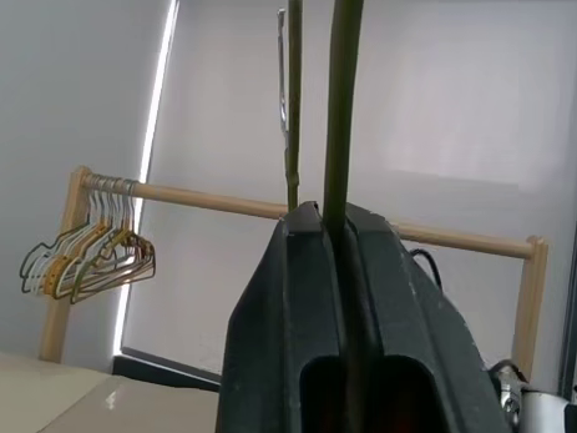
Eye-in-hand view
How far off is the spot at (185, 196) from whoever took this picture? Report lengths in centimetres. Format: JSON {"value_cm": 84.1}
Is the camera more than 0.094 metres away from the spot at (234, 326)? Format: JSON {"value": false}
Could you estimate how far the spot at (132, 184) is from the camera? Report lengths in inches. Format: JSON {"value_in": 33.0}
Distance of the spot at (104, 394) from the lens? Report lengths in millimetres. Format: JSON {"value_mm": 725}
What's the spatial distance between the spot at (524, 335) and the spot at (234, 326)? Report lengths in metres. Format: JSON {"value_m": 0.817}
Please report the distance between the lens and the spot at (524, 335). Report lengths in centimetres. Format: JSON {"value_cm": 77.6}
